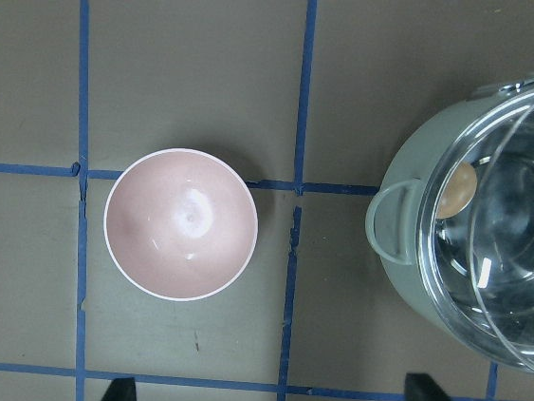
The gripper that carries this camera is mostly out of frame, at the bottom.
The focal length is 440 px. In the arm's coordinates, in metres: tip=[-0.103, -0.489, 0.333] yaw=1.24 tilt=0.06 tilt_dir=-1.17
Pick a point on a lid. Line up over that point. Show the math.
Lid: at (501, 220)
Going straight down, the gripper lands at: (256, 238)
Offset right in the picture ≈ 0.244 m
Offset up in the picture ≈ 0.023 m
Picture right, in the arm's axes = (cos(yaw), sin(yaw)) = (cos(1.24), sin(1.24)) = (0.325, 0.946)
Picture up, in the arm's axes = (-sin(yaw), cos(yaw)) = (-0.946, 0.325)
Move = offset right · picture right + offset up · picture up = 0.244 · (0.325, 0.946) + 0.023 · (-0.946, 0.325) = (0.058, 0.238) m
Target = tip + move = (-0.103, -0.489) + (0.058, 0.238) = (-0.045, -0.251) m
Length of the move = √(0.058² + 0.238²) = 0.245 m
Lined up before the move (within 0.02 m)? 0.245 ≥ 0.02, so no
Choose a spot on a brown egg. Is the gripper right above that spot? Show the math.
Brown egg: at (461, 187)
Going straight down, the gripper lands at: (256, 238)
Offset right in the picture ≈ 0.188 m
Offset up in the picture ≈ 0.058 m
Picture right, in the arm's axes = (cos(yaw), sin(yaw)) = (cos(1.24), sin(1.24)) = (0.325, 0.946)
Picture up, in the arm's axes = (-sin(yaw), cos(yaw)) = (-0.946, 0.325)
Move = offset right · picture right + offset up · picture up = 0.188 · (0.325, 0.946) + 0.058 · (-0.946, 0.325) = (0.006, 0.197) m
Target = tip + move = (-0.103, -0.489) + (0.006, 0.197) = (-0.097, -0.292) m
Length of the move = √(0.006² + 0.197²) = 0.197 m
Lined up (within 0.02 m)? 0.197 ≥ 0.02, so no
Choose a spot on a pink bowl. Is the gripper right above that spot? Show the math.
Pink bowl: at (180, 218)
Going straight down, the gripper lands at: (256, 238)
Offset right in the picture ≈ -0.083 m
Offset up in the picture ≈ 0.024 m
Picture right, in the arm's axes = (cos(yaw), sin(yaw)) = (cos(1.24), sin(1.24)) = (0.325, 0.946)
Picture up, in the arm's axes = (-sin(yaw), cos(yaw)) = (-0.946, 0.325)
Move = offset right · picture right + offset up · picture up = -0.083 · (0.325, 0.946) + 0.024 · (-0.946, 0.325) = (-0.050, -0.071) m
Target = tip + move = (-0.103, -0.489) + (-0.050, -0.071) = (-0.153, -0.560) m
Length of the move = √((-0.050)² + (-0.071)²) = 0.087 m
Lined up (within 0.02 m)? 0.087 ≥ 0.02, so no
